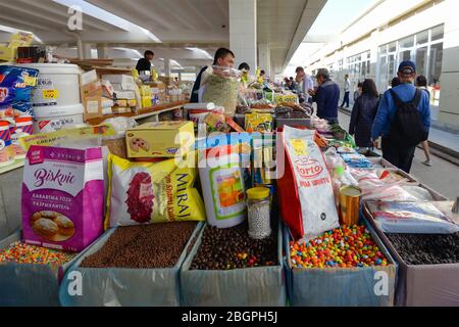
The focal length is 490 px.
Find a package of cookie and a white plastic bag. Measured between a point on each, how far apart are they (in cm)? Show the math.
Package of cookie: pixel (62, 197), depth ≈ 169.9 cm
White plastic bag: pixel (311, 182), depth ≈ 168.2 cm
Difference across the image ≈ 85.9 cm
Depth difference = 169.9 − 168.2 = 1.7 cm
Distance = √(difference across the image² + depth difference²) = √(85.9² + 1.7²) = 85.9 cm
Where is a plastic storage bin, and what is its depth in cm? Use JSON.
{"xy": [124, 282], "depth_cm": 150.8}
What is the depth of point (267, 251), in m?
1.620
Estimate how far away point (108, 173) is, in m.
1.825
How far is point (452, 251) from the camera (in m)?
1.557
